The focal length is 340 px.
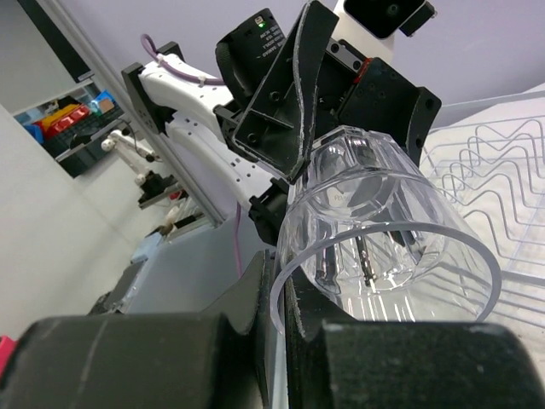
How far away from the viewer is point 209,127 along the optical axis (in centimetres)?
44.0

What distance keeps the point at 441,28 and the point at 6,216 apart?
8.506 ft

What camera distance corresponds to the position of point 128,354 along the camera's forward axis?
0.031m

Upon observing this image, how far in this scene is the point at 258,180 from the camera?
1.715 ft

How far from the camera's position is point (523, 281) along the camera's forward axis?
36.5 cm

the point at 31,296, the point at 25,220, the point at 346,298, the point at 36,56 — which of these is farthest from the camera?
the point at 36,56

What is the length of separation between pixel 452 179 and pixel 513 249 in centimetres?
18.3

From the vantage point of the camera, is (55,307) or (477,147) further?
(55,307)

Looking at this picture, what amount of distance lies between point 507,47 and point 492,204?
38.4 centimetres

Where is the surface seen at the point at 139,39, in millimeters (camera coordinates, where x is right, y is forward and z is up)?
(-273, 694, 339)

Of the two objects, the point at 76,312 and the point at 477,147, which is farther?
the point at 76,312

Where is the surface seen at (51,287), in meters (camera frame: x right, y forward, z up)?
(-1.487, 2.253, -0.560)

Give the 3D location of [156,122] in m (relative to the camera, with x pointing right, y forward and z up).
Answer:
(-0.189, 0.550, 0.134)

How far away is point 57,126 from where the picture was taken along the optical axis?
2782 mm

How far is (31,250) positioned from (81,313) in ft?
1.777

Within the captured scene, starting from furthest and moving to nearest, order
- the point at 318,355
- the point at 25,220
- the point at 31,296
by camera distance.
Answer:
the point at 25,220 > the point at 31,296 > the point at 318,355

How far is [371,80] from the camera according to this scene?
0.233m

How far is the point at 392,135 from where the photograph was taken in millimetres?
237

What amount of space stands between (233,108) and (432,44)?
0.505 meters

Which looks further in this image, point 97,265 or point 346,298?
point 97,265

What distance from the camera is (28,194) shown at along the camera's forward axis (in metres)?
2.367

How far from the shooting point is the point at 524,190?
0.463 metres

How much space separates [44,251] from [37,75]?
1606 mm
